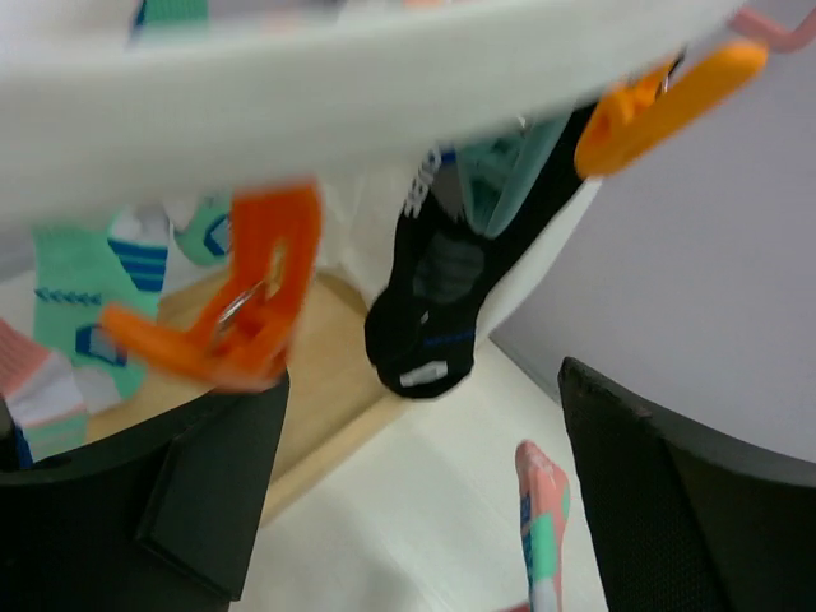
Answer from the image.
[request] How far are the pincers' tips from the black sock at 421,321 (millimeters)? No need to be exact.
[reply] 193
